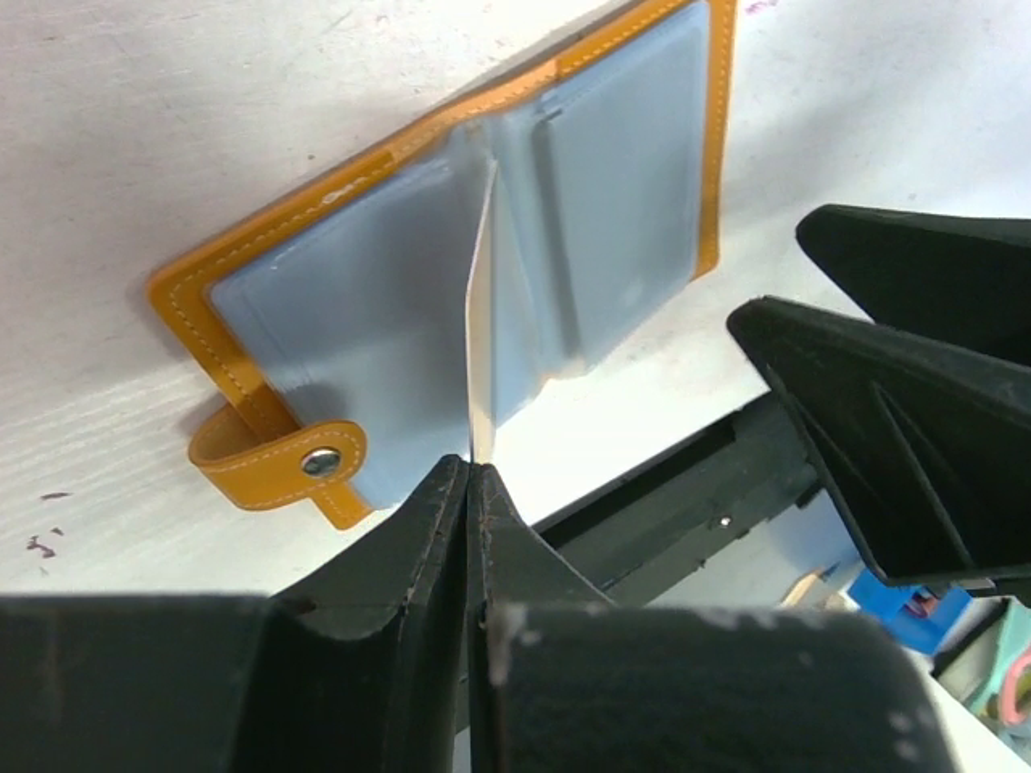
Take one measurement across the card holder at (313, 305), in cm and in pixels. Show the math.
True size ≈ 17.0 cm
Edges: (198, 433), (722, 130)
Size in the image = sqrt((722 - 198)^2 + (433 - 130)^2) = 605 px
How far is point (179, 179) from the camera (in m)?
0.131
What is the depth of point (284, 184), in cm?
14.3
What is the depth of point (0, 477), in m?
0.146
